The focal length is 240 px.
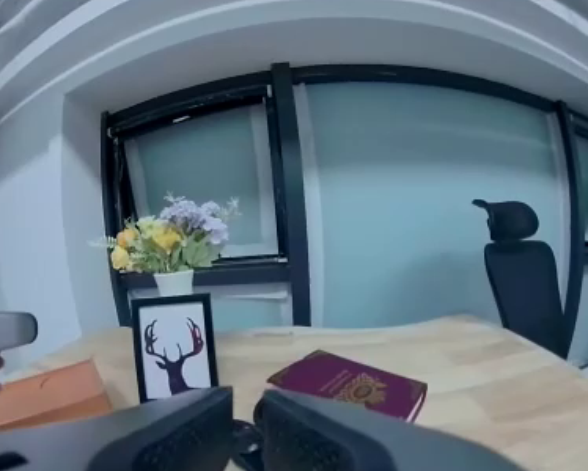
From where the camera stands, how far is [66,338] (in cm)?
69.5

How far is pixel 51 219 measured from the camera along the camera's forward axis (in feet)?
2.293

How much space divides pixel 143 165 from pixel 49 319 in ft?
3.003

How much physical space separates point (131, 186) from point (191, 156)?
365mm

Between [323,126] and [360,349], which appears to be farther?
[323,126]

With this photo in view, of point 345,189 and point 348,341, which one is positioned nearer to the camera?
point 348,341

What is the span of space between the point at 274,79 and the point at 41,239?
1.239m

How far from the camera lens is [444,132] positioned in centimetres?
106.2

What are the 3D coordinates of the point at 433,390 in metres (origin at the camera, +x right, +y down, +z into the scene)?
(0.265, 0.267, 0.354)

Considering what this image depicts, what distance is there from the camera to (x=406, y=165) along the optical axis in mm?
1063

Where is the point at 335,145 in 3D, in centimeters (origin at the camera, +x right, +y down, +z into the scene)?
(19.0, -40.4, 106.5)

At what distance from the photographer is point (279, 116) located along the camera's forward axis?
3.163ft

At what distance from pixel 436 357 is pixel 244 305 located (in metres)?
0.812

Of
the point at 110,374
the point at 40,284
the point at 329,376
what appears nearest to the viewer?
the point at 329,376

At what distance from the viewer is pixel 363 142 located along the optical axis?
1.063 m

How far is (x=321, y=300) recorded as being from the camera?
3.510ft

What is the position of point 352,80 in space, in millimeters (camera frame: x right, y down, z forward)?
(288, -724, 1051)

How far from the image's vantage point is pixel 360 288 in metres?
1.069

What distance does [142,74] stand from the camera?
0.816m

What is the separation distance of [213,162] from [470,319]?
122.2cm

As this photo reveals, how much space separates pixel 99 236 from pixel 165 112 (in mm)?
669

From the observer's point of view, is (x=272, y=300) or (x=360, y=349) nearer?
(x=360, y=349)

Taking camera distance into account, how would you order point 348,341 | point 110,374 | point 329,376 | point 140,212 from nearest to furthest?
point 329,376 → point 110,374 → point 348,341 → point 140,212
